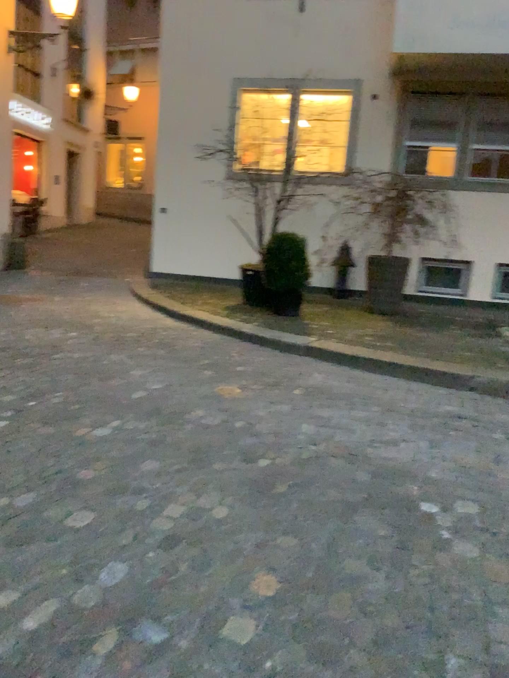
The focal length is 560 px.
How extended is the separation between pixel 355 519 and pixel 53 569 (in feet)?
4.08

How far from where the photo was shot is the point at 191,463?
9.33ft

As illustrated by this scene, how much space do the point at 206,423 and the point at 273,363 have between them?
165 centimetres

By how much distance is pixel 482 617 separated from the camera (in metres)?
1.88

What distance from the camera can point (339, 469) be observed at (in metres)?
2.94

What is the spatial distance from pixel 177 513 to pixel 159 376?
195 cm

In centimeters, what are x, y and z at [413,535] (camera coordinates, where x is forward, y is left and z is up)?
(236, -67, -85)

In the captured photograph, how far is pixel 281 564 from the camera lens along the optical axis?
2072 mm

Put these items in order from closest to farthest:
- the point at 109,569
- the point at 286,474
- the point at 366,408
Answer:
the point at 109,569
the point at 286,474
the point at 366,408

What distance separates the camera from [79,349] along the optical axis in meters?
4.85

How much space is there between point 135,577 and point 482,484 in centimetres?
184

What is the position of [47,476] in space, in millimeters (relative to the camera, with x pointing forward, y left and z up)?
(2580, 946, -668)

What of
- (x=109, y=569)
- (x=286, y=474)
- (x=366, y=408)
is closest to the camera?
(x=109, y=569)

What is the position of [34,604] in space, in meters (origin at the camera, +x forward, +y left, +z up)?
(1.77, 0.69, -0.86)

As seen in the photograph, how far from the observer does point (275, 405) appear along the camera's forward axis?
3.80 meters

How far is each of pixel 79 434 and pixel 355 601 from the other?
1.78m

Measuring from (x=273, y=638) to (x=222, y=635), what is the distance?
15 centimetres

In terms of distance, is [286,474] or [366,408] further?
[366,408]

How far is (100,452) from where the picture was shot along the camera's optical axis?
2.87m

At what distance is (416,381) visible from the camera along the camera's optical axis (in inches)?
193

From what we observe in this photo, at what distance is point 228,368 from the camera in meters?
4.62
